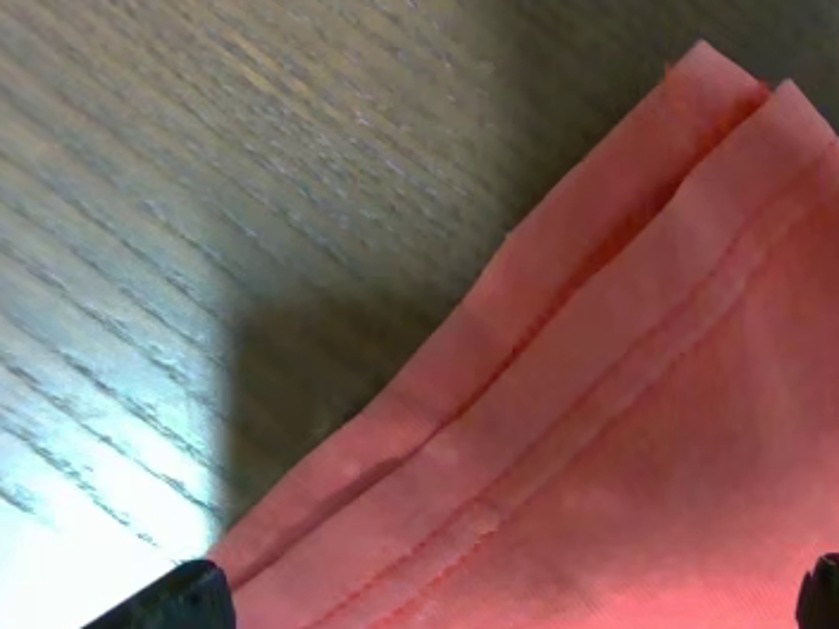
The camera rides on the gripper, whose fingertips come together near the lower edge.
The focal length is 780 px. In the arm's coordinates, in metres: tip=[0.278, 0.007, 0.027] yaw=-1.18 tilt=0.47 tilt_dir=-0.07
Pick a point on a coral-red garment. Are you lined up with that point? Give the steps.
Coral-red garment: pixel (721, 394)
Going straight down, the gripper lands at: (464, 510)
Gap right in the picture ≈ 0.047 m
Gap up in the picture ≈ 0.019 m
Picture right, in the arm's axes = (cos(yaw), sin(yaw)) = (cos(-1.18), sin(-1.18)) = (0.381, -0.925)
Picture up, in the arm's axes = (-sin(yaw), cos(yaw)) = (0.925, 0.381)
Move = gap right · picture right + gap up · picture up = 0.047 · (0.381, -0.925) + 0.019 · (0.925, 0.381) = (0.035, -0.036) m
New position = tip + move = (0.278, 0.007) + (0.035, -0.036) = (0.313, -0.029) m
Length of the move = √(0.035² + (-0.036)²) = 0.050 m
Lined up (within 0.02 m)? 0.050 ≥ 0.02, so no
